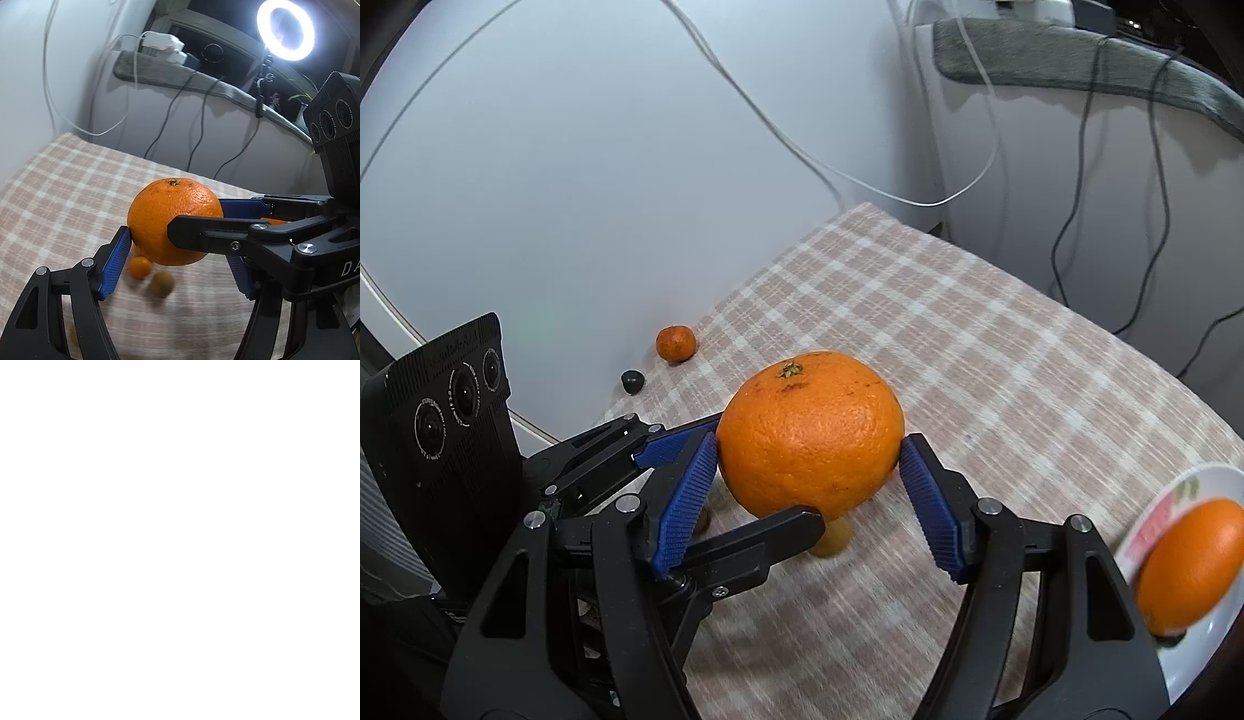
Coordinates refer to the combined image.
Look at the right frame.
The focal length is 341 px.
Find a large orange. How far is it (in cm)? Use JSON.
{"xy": [810, 430], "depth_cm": 10.2}
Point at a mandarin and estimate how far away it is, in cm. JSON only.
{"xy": [676, 345], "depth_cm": 29.8}
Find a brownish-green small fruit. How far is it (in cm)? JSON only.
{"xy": [832, 544], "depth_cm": 16.0}
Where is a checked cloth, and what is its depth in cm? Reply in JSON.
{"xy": [994, 387], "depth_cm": 19.2}
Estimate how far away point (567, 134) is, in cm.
18.1
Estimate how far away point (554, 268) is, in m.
0.234
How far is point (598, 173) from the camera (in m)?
0.216
